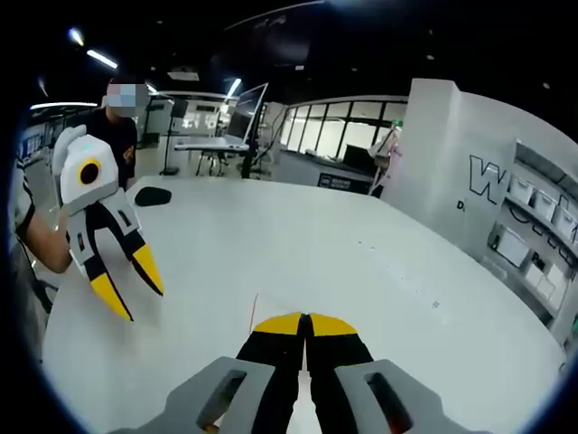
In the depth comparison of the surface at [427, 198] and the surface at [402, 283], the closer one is the surface at [402, 283].
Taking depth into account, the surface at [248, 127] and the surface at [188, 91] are 5.53 m apart.
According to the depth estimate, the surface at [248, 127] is 0.58 m from the camera.
